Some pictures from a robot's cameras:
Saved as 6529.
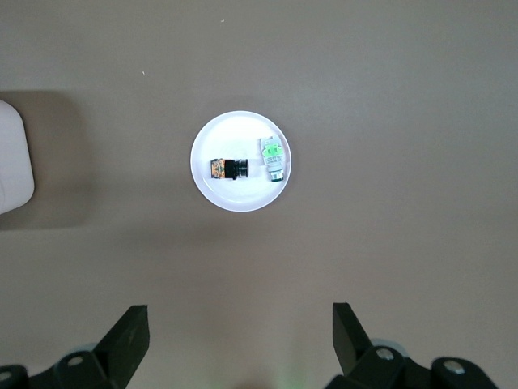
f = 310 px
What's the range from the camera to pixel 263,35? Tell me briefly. Around 54.8 centimeters.
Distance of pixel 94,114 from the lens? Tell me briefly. 57.0 centimeters.
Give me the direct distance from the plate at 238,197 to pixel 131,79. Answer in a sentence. It comes to 28.8 centimeters.
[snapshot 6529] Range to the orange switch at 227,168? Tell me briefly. Approximately 56.2 centimeters.
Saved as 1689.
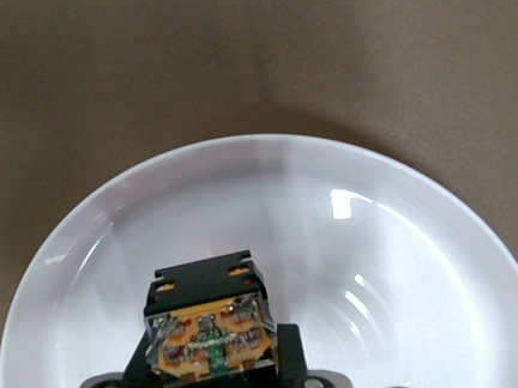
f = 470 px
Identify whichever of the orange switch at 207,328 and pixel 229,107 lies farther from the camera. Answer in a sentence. I think pixel 229,107.
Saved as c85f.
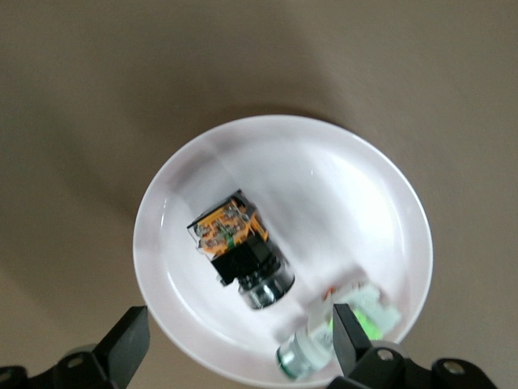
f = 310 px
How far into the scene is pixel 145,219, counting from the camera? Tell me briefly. About 19.7 centimeters.
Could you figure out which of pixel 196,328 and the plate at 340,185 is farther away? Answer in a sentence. Pixel 196,328 is more distant.
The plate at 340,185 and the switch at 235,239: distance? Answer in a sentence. My estimate is 7.0 centimeters.
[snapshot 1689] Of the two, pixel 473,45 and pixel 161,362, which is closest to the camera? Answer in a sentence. Pixel 161,362 is in front.
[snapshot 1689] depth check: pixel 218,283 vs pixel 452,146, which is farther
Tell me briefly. Probably pixel 452,146.
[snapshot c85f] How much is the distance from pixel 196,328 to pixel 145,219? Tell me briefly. About 8.9 centimeters.
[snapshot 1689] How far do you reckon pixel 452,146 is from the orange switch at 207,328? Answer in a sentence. They're about 9.8 centimeters apart.
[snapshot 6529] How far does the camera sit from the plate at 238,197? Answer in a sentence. The camera is 60.0 centimeters from the plate at 238,197.
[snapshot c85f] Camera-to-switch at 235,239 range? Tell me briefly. 18.0 centimeters or so.
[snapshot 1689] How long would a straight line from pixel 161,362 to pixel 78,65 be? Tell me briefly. Around 9.9 centimeters, point to point.
